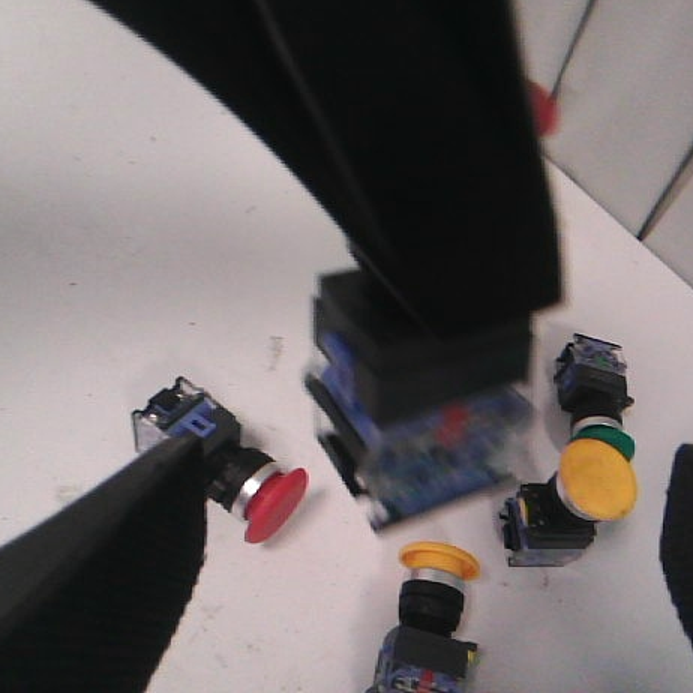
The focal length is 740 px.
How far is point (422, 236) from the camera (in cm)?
10.3
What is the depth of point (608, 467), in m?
0.345
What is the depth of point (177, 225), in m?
0.436
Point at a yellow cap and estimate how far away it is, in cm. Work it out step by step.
Pixel: (599, 479)
Endpoints: (565, 448), (629, 512)
Apparent size = √((629 - 565)² + (512 - 448)²) = 91 px
Actual size ≈ 4.0 cm
Distance from the camera = focal length · actual size / apparent size = 740 · 4.0 / 91 = 32.5 cm
